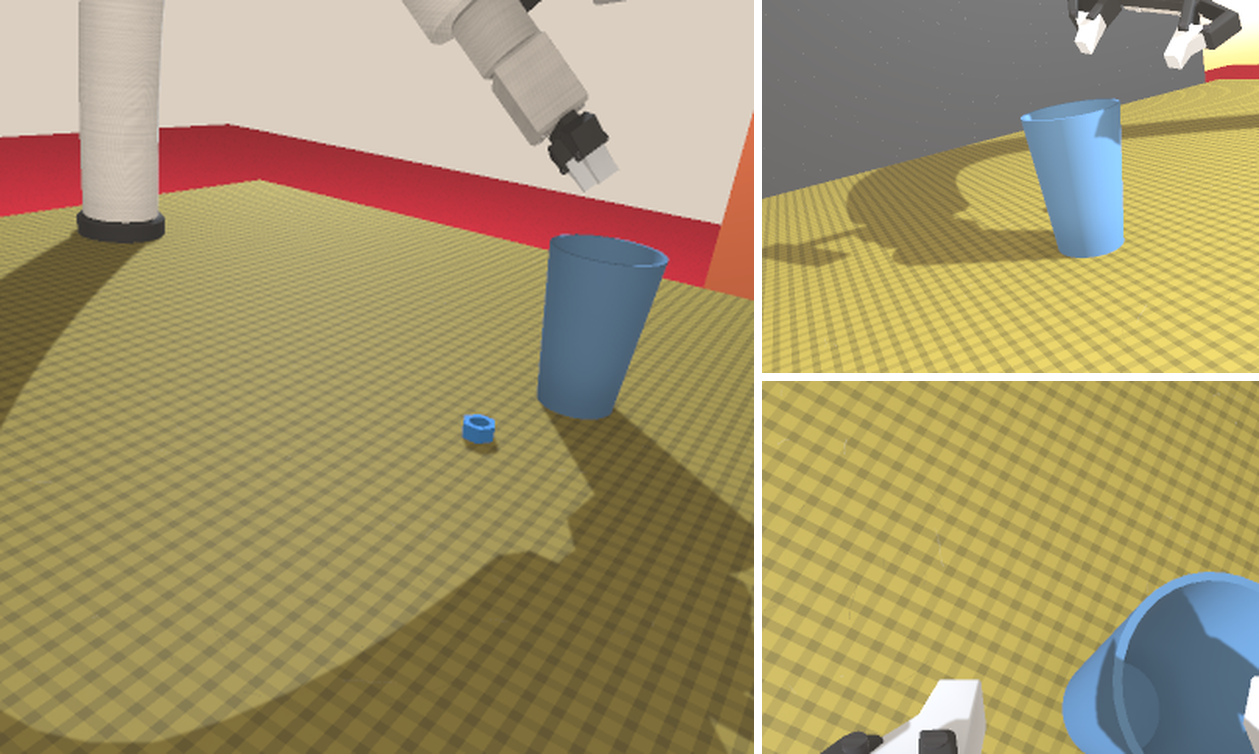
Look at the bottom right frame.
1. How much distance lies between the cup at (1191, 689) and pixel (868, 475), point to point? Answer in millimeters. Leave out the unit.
190
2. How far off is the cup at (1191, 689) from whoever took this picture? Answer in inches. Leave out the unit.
9.4
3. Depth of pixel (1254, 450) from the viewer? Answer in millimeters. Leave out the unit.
330
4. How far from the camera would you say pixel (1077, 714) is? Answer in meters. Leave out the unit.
0.221
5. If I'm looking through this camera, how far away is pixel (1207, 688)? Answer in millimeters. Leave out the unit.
228
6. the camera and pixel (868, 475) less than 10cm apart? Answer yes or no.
No
